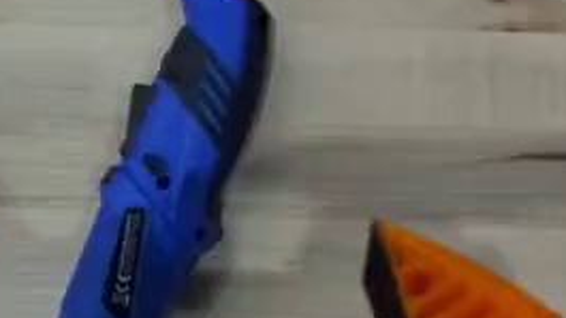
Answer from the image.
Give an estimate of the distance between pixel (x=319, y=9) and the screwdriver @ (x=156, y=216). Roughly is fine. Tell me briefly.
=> Roughly 0.13 m in a straight line.
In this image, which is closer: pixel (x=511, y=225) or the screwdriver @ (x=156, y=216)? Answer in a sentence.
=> The screwdriver @ (x=156, y=216) is in front.
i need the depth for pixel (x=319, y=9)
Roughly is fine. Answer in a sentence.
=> I'd say 0.38 m.
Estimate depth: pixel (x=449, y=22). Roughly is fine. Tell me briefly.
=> Roughly 0.39 m from the viewpoint.
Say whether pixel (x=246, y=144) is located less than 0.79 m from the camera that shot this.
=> yes
